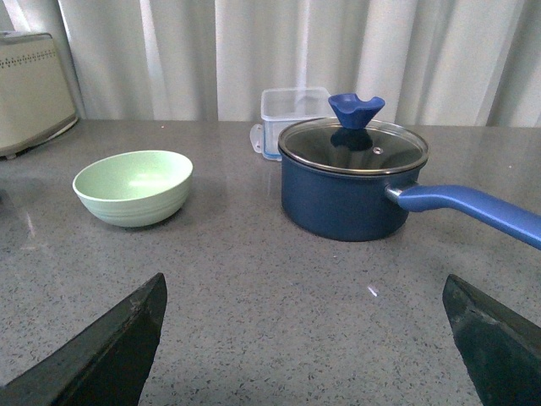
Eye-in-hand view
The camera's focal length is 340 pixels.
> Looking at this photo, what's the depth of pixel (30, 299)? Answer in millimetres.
303 millimetres
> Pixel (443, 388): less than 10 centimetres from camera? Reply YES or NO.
NO
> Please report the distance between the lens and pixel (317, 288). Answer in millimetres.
315 millimetres
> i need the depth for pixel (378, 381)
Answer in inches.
9.3 inches
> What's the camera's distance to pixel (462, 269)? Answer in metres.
0.337 metres
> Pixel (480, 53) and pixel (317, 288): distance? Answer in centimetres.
63.3 centimetres
